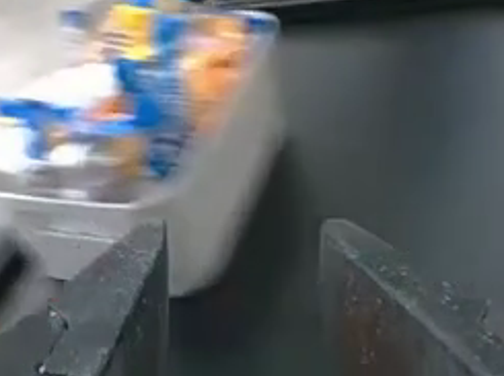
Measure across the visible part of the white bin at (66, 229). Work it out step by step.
Actual size ≈ 18.6 cm
Opposite edges: (44, 262), (282, 135)
Size in pixels = √((282 - 44)² + (262 - 135)²) = 270 px
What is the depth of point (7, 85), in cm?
269.7
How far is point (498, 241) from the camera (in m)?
0.349
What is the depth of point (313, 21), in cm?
59.1
